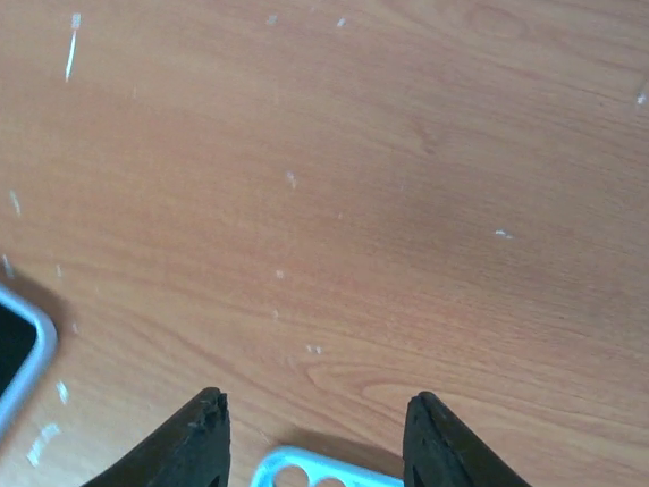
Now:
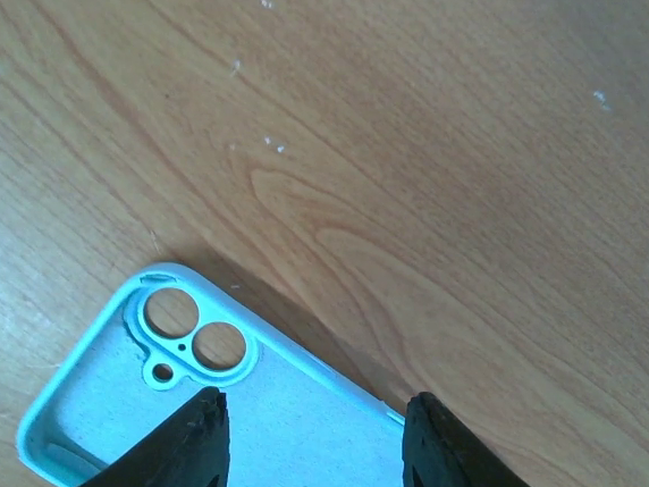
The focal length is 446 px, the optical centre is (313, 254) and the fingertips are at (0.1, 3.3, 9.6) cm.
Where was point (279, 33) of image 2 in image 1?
[292, 286]
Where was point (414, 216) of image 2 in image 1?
[420, 355]
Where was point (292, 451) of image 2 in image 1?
out of view
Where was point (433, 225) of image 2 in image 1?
[435, 356]
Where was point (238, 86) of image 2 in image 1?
[281, 324]
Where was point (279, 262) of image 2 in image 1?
[347, 421]
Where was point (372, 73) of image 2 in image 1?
[354, 283]
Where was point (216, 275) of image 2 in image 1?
[310, 445]
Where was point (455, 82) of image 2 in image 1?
[405, 266]
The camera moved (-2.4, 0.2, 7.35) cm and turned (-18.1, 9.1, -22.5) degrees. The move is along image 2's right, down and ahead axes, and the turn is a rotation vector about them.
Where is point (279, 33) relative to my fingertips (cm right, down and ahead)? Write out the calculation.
Same point in image 1: (292, 286)
Lens distortion: small
Corrected for the turn = (292, 286) rotated by (18.1, -9.1, 22.5) degrees = (237, 120)
Parallax in y = 120 − 33 = 87 px
Pixels from centre = 120 − 254 = -134 px
Depth = (focal length × move down − pixels from centre × move ahead) ÷ parallax = (446 × 0.2 − (-134) × 7.35) ÷ 87 = (89.2 − (-984.9)) ÷ 87 = 1074.1 ÷ 87 = 12.3 cm
Right of the camera = (x − centre x) × depth ÷ focal length = (279 − 313) × 12.3 ÷ 446 = -0.9 cm
Down from the camera = (y − centre y) × depth ÷ focal length = (33 − 254) × 12.3 ÷ 446 = -6.1 cm
From the fingertips = (right, down, depth) − fingertips = (-0.9, -6.1, 12.3) − (0.1, 3.3, 9.6) = (-1.0, -9.4, 2.7) cm
Between the fingers? no
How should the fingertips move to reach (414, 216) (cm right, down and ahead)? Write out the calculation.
Same point in image 1: (420, 355)
Lens distortion: small
Corrected for the turn = (420, 355) rotated by (18.1, -9.1, 22.5) degrees = (329, 233)
Parallax in x = 329 − 414 = -85 px
Pixels from centre = 329 − 313 = 16 px
Depth = (focal length × move right − pixels from centre × move ahead) ÷ parallax = (446 × (-2.4) − 16 × 7.35) ÷ (-85) = (-1070.4 − 117.6) ÷ (-85) = -1188 ÷ (-85) = 14.0 cm
Right of the camera = (x − centre x) × depth ÷ focal length = (414 − 313) × 14.0 ÷ 446 = 3.2 cm
Down from the camera = (y − centre y) × depth ÷ focal length = (216 − 254) × 14.0 ÷ 446 = -1.2 cm
From the fingertips = (right, down, depth) − fingertips = (3.2, -1.2, 14.0) − (0.1, 3.3, 9.6) = (3.1, -4.5, 4.4) cm
Between the fingers? no
